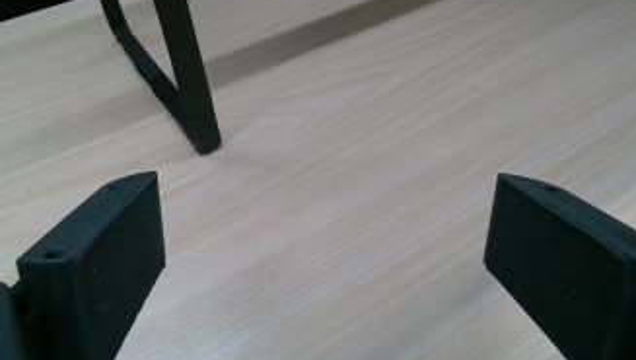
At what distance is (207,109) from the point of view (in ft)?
0.69

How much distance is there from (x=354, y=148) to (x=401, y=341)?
0.341 feet

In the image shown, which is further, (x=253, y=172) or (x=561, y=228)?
(x=253, y=172)

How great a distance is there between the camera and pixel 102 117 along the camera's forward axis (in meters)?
0.26

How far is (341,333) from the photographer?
149 mm

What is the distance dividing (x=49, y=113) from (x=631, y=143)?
337mm

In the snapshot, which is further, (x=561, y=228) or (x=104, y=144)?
(x=104, y=144)

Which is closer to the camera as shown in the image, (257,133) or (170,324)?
(170,324)

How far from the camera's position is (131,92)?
0.933 feet

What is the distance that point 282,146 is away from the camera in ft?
0.74

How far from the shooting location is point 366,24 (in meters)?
0.33

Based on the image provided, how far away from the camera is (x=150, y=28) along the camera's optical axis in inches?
13.68

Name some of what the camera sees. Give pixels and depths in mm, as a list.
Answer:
- black table (181,59): 189 mm

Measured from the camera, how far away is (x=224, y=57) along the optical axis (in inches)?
12.11

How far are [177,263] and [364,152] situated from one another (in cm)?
10.5

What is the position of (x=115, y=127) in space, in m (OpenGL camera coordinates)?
(-0.126, 0.033, -0.254)

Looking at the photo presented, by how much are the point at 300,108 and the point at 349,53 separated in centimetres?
7.0

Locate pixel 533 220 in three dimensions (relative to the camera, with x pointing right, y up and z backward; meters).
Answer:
(0.043, -0.008, -0.087)
